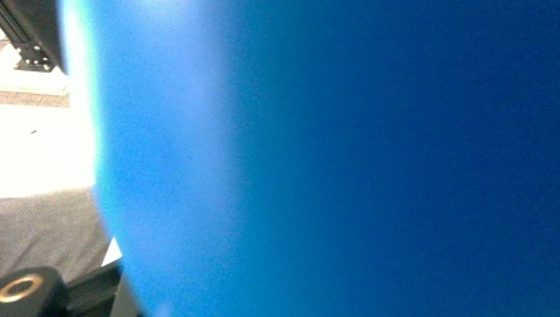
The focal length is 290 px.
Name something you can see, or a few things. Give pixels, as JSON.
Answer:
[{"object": "blue bottle", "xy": [344, 159]}]

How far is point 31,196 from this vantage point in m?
0.35

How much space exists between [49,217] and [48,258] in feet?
0.16

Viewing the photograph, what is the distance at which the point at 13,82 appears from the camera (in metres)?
1.03

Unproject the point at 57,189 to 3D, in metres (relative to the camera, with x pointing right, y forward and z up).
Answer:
(-0.291, 0.374, -0.040)

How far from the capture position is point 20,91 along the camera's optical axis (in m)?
1.03

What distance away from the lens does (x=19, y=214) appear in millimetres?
335

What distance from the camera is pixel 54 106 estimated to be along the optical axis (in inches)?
40.52

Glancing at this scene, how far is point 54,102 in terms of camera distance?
3.476ft

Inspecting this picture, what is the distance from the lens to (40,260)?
326 mm

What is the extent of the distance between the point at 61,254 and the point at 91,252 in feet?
0.10

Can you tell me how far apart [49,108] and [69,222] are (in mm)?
890

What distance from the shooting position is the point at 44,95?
1.03 m

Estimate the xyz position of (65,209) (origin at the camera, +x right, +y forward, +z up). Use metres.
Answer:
(-0.265, 0.353, -0.062)
